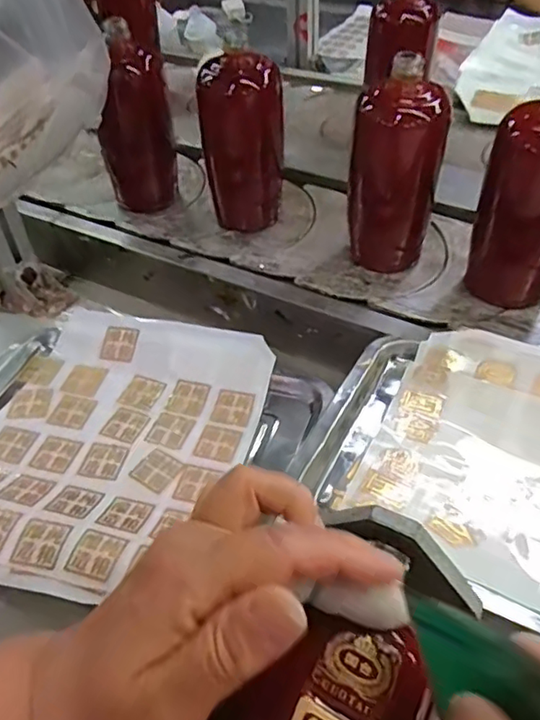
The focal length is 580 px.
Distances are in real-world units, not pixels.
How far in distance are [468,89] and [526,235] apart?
40.7 cm

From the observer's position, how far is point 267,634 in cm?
18.4

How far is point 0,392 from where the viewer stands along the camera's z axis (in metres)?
0.497

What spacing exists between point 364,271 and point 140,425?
269 millimetres

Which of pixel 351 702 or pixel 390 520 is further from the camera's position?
pixel 390 520

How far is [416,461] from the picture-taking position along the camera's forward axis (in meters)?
0.380

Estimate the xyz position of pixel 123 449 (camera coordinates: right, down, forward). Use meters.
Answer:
(-0.116, 0.071, 0.458)

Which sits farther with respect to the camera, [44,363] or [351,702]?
[44,363]

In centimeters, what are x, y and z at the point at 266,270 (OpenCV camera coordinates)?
(-0.3, -9.0, 58.2)

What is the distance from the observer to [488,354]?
1.445 feet

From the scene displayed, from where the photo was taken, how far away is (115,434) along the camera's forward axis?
18.40 inches

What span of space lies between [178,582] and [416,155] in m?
0.430

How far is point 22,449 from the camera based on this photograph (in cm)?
45.8

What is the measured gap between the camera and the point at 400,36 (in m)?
0.682

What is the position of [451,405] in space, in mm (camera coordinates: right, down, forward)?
(131, 33, 417)

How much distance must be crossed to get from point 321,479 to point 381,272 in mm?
282

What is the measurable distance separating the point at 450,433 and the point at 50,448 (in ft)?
1.001

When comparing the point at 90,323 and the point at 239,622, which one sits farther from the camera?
the point at 90,323

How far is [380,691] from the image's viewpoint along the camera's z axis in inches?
8.00

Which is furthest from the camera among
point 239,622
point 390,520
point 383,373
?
point 383,373

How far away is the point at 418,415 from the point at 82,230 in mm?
413

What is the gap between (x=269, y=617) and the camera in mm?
184

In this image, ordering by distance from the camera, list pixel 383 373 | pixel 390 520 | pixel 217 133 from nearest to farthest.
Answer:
1. pixel 390 520
2. pixel 383 373
3. pixel 217 133
